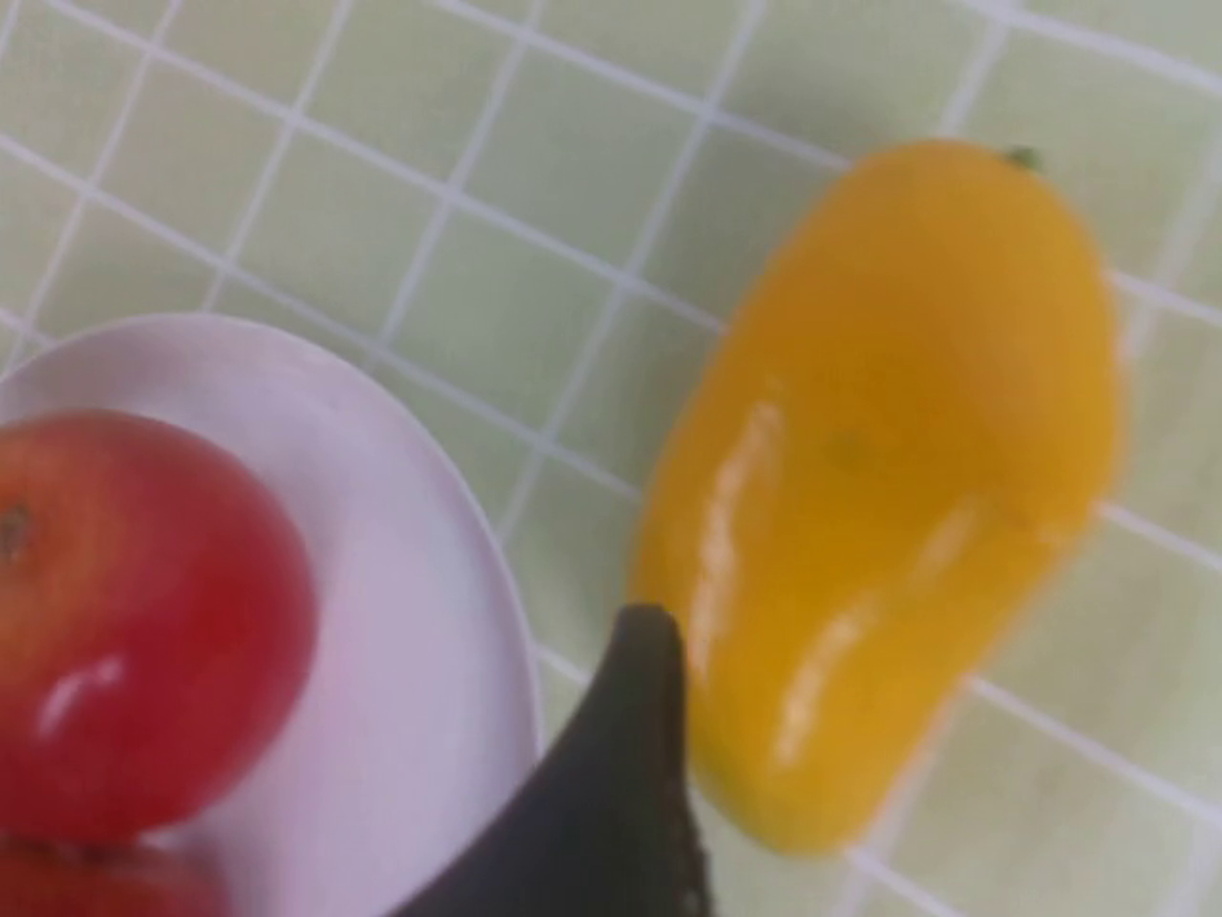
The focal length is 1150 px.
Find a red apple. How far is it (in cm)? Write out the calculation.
Position in the image: (159, 616)
Opposite edges: (158, 423), (158, 824)
Size in pixels = 824 - 423 = 401 px
Actual size ≈ 8.3 cm
Depth = focal length · actual size / size in pixels = 1150 · 8.3 / 401 = 23.8 cm
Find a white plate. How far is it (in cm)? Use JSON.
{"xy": [409, 740], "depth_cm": 27.3}
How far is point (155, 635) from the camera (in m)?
0.22
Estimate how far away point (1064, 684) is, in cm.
22.6
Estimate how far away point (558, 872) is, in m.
0.07
